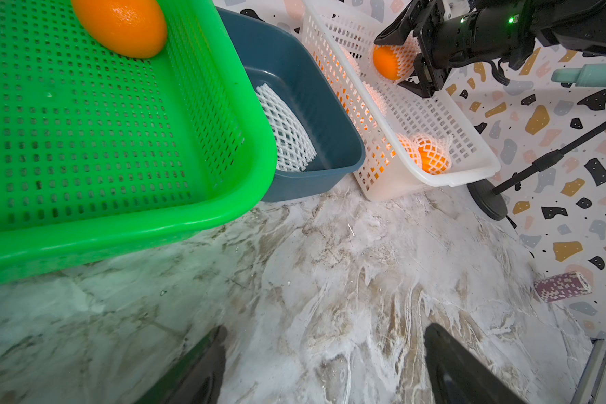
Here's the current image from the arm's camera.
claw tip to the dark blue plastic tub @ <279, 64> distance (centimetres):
36.7
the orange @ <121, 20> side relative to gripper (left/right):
left
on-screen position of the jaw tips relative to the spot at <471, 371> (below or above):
above
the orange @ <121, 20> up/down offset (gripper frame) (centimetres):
up: 13.9
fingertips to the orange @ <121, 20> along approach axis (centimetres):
21.3
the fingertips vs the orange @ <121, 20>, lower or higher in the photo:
lower
